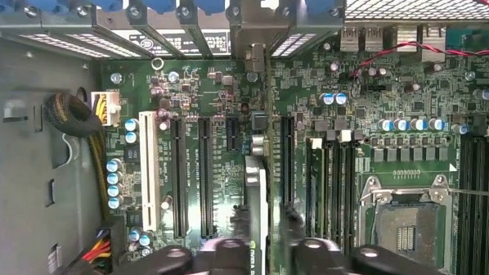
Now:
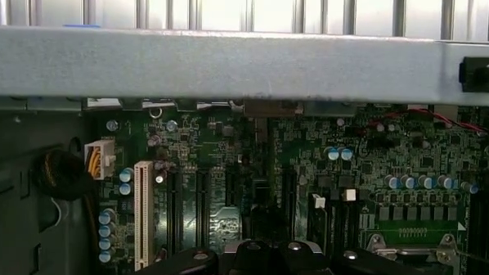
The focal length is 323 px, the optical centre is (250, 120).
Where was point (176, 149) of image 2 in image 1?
[178, 99]
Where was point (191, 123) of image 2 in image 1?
[192, 73]
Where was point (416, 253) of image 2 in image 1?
[410, 192]
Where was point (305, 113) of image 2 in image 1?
[297, 24]
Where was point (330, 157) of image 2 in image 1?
[326, 102]
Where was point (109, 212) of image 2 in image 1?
[116, 161]
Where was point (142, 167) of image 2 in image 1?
[147, 114]
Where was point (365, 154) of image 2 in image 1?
[359, 99]
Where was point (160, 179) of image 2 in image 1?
[164, 127]
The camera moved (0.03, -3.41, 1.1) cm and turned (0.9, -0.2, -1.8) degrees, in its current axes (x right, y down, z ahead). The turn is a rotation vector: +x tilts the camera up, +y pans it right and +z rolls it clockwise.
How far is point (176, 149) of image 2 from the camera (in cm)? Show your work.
Same point in image 1: (178, 99)
Lens distortion: small
Without the rotation = (178, 99) rotated by (-0.9, 0.2, 1.8) degrees = (180, 102)
Shift in y = 102 − 149 = -47 px
Pixels from centre = 102 − 120 = -18 px
Depth = (focal length × move down − pixels from centre × move ahead) / shift = (323 × (-3.41) − (-18) × 1.1) / (-47) = (-1101.43 − (-19.8)) / (-47) = -1081.63 / (-47) = 23.0 cm
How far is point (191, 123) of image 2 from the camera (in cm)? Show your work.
Same point in image 1: (192, 73)
Lens distortion: small
Without the rotation = (192, 73) rotated by (-0.9, 0.2, 1.8) degrees = (195, 76)
Shift in y = 76 − 123 = -47 px
Pixels from centre = 76 − 120 = -44 px
Depth = (focal length × move down − pixels from centre × move ahead) / shift = (323 × (-3.41) − (-44) × 1.1) / (-47) = (-1101.43 − (-48.4)) / (-47) = -1053.03 / (-47) = 22.4 cm
